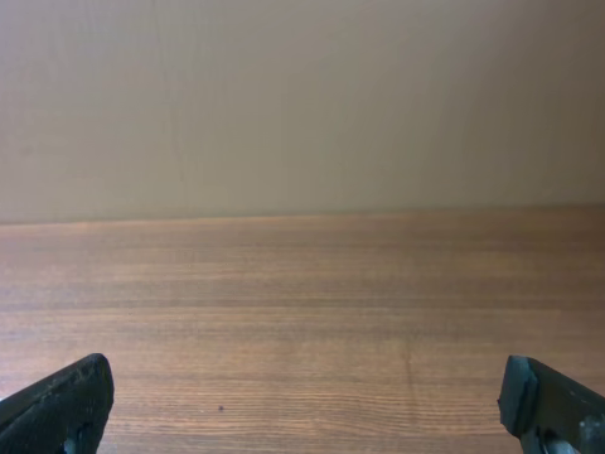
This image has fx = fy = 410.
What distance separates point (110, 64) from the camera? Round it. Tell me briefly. In camera coordinates, point (110, 64) has a depth of 56cm.
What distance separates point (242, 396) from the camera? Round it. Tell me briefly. In camera coordinates, point (242, 396) has a depth of 33cm.
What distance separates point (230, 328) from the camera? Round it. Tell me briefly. In camera coordinates, point (230, 328) has a depth of 40cm.
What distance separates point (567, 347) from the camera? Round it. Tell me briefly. In camera coordinates, point (567, 347) has a depth of 35cm.
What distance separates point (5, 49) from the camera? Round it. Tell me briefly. In camera coordinates, point (5, 49) has a depth of 56cm.
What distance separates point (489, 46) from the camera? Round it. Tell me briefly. In camera coordinates, point (489, 46) has a depth of 52cm.
